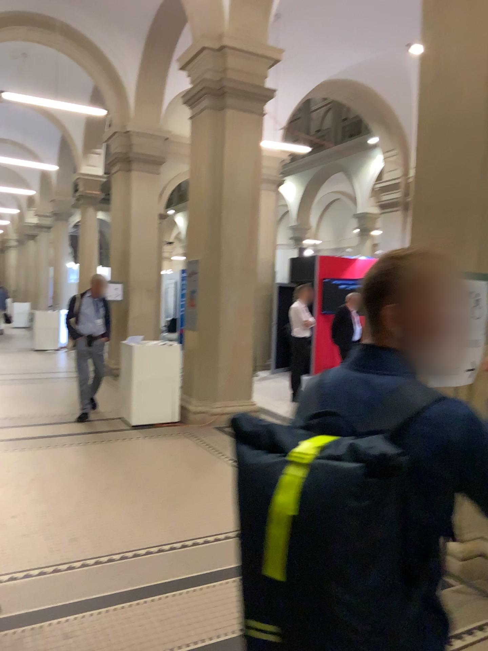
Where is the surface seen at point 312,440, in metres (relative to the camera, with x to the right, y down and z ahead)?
(0.13, 0.23, 1.06)

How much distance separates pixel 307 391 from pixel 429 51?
3071 mm

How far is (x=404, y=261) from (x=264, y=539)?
636 millimetres

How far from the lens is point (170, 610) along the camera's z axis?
2795mm

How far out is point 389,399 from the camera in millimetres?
1102

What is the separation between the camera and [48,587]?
2973 mm

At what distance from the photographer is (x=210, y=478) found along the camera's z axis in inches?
189

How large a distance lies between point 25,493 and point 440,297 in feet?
13.2

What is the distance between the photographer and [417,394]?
1094mm

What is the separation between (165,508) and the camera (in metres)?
4.08

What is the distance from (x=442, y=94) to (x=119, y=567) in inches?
138

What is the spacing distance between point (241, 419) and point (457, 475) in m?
0.46

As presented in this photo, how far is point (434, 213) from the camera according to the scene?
11.4 ft

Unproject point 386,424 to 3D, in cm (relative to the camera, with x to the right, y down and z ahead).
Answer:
(28, 20, 108)

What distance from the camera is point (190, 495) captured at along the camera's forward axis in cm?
435

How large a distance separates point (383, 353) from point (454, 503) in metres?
0.35

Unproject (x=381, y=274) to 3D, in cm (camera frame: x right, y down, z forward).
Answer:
(30, -11, 118)

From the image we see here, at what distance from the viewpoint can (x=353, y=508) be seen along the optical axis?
3.11ft
